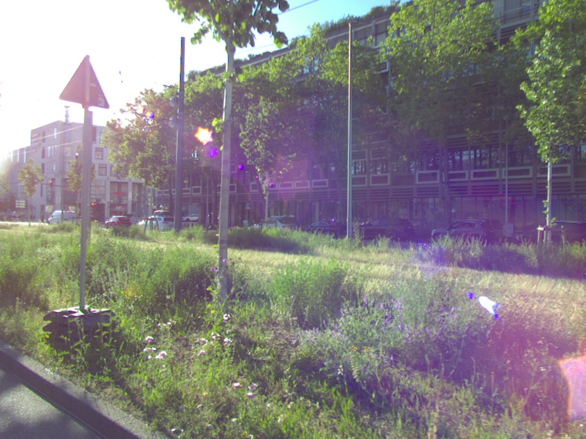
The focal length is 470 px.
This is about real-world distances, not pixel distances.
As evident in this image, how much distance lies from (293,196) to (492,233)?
26.2 meters

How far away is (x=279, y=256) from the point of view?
14.4m

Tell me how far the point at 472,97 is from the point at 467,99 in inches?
26.8

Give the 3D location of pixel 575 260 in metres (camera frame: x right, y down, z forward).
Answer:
(6.49, 0.91, 10.65)

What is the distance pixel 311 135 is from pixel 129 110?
90.3 feet

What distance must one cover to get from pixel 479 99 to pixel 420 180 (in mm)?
12731

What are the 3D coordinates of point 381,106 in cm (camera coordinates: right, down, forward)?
(692, -858, 3592)

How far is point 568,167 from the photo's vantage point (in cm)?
3284

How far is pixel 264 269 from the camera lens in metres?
10.6

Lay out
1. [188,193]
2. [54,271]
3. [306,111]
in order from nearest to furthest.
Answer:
[54,271], [306,111], [188,193]

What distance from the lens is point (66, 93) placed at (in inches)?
188

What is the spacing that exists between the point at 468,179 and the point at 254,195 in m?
26.6

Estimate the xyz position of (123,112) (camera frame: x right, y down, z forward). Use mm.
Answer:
(-20935, -12952, 57502)

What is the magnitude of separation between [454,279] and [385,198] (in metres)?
35.1

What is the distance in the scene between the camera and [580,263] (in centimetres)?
1030

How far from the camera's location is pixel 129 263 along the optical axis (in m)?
8.23

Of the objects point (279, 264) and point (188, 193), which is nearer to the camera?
point (279, 264)

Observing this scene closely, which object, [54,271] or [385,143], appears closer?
[54,271]

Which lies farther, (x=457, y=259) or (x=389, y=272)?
(x=457, y=259)

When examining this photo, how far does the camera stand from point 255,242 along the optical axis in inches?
672

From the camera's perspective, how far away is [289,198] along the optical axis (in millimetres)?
52119

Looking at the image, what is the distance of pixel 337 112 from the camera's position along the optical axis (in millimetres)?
39784

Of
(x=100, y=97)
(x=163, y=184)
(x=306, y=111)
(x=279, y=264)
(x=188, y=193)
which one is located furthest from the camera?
(x=188, y=193)
